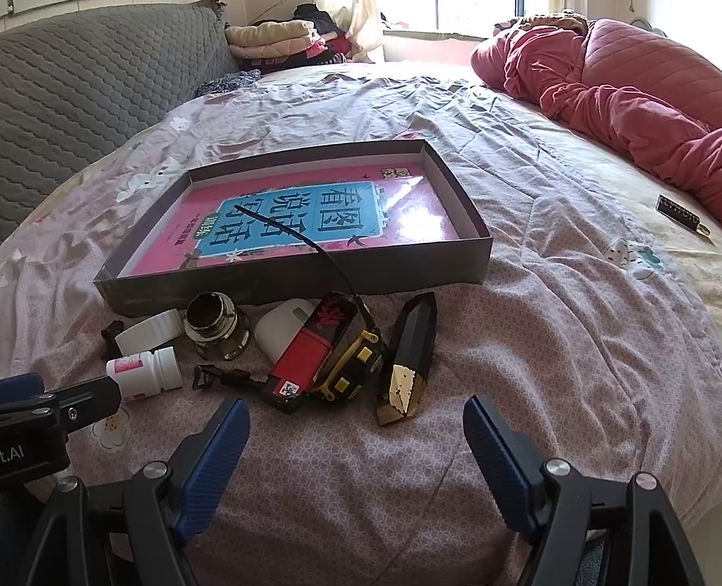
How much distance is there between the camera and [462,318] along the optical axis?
0.203 meters

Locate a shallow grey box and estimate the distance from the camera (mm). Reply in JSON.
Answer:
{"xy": [307, 278], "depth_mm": 215}

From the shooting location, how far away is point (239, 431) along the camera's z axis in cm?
10.2

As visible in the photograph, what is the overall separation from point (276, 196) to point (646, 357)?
0.368 metres

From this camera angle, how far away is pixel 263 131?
1.877 ft

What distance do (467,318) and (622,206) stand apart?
0.328 m

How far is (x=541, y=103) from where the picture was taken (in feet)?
2.165

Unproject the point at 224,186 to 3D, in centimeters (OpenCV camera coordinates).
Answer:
(-17.0, -13.5, 38.3)

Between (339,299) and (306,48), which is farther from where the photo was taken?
(306,48)

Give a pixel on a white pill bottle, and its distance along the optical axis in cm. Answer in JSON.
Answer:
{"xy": [145, 365], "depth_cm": 16.4}

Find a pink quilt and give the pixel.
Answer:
[664,108]

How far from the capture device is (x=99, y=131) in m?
0.695

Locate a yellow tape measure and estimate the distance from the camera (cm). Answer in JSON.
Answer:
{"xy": [354, 365], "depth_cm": 16.2}

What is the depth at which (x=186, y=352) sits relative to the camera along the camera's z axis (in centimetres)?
20.2

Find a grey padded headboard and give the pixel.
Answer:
[33,86]

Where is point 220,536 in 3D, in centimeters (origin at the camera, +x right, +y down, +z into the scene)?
(-7.1, 12.1, 12.5)

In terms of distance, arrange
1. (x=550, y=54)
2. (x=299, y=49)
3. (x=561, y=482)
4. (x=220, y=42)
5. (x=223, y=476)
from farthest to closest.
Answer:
(x=299, y=49) > (x=220, y=42) > (x=550, y=54) > (x=223, y=476) > (x=561, y=482)

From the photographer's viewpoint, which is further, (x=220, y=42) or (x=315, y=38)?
(x=315, y=38)

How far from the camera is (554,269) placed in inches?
9.57

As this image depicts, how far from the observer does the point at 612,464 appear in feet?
0.432

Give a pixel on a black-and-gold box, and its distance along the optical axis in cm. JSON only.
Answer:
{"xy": [409, 360], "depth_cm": 17.5}

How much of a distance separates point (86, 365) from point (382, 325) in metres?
0.221

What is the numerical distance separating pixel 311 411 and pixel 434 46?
3.072m
